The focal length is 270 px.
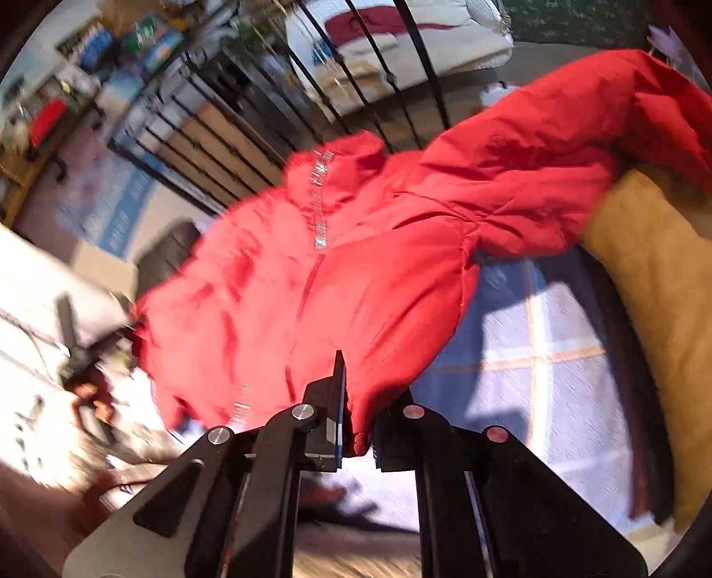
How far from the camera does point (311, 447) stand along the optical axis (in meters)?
0.064

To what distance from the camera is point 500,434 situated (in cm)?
6.1

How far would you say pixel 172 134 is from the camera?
2.872 feet

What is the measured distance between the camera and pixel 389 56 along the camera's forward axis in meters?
0.895

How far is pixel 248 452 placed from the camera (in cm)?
6.5

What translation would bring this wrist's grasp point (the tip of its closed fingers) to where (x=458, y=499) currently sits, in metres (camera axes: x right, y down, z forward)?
(0.020, 0.007, -0.088)

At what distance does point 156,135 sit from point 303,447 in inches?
55.40

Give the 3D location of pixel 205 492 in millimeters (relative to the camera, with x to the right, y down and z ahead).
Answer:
(-34, 46, 42)

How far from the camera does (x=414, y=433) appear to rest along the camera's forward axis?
0.069m

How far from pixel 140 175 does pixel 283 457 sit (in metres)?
1.534

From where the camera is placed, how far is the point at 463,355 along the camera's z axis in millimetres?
309

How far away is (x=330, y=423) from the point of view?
0.236ft

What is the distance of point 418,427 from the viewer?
69 mm

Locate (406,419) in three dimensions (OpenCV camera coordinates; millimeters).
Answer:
(15, 39, 74)

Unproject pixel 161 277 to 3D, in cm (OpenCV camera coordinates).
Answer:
(-53.5, -3.3, 61.8)

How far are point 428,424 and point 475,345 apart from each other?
270mm

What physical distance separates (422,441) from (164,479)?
0.068 m
